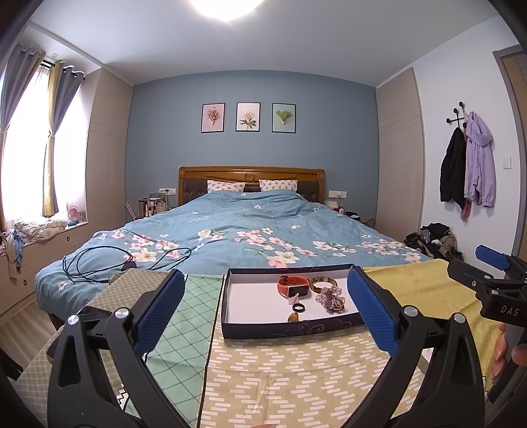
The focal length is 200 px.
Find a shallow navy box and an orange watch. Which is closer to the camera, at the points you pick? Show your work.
Shallow navy box: pixel (255, 311), depth ≈ 32.5 cm
Orange watch: pixel (286, 288), depth ≈ 37.0 cm
Compare the depths: 32.5 < 37.0
Closer to the camera: shallow navy box
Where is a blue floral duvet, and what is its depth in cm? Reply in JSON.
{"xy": [262, 244], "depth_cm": 83.1}
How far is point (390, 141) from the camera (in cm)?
218.5
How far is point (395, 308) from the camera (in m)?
0.066
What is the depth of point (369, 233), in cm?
118.7
